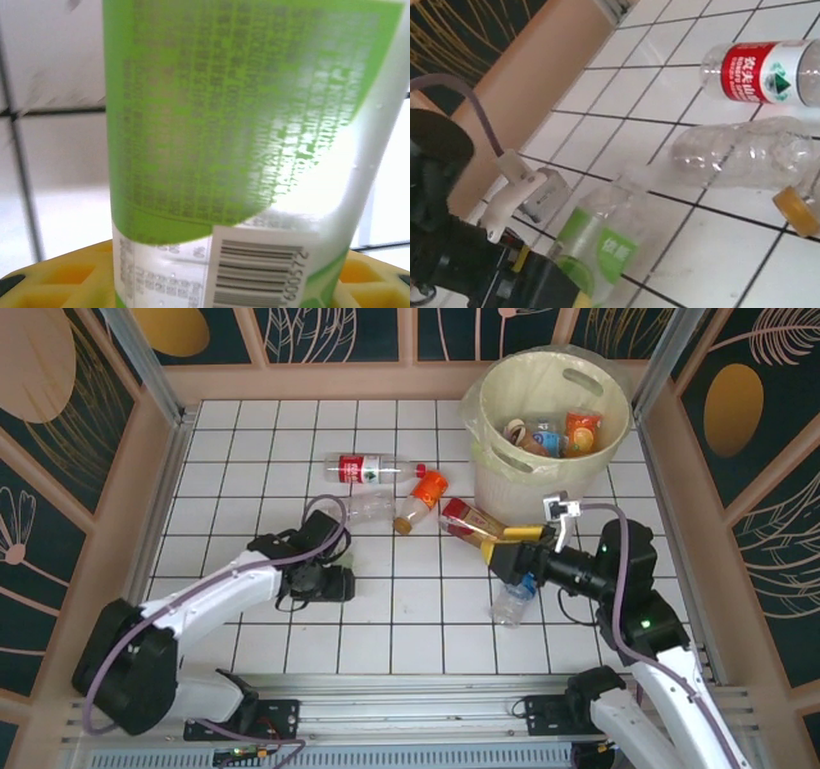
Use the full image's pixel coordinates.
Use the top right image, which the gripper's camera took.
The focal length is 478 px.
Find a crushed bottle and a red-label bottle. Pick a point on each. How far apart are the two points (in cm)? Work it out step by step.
Crushed bottle: pixel (746, 147), depth ≈ 48.7 cm
Red-label bottle: pixel (807, 69), depth ≈ 43.0 cm
Gap in the image plane ≈ 7.5 cm
Depth gap = 48.7 − 43.0 = 5.7 cm
Straight-line distance = √(gap in the image plane² + depth gap²) = √(7.5² + 5.7²) = 9.4 cm
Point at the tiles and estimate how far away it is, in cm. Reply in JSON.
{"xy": [795, 286], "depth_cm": 37.0}
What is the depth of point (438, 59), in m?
0.813
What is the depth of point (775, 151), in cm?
46.3
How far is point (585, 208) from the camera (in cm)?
41.3
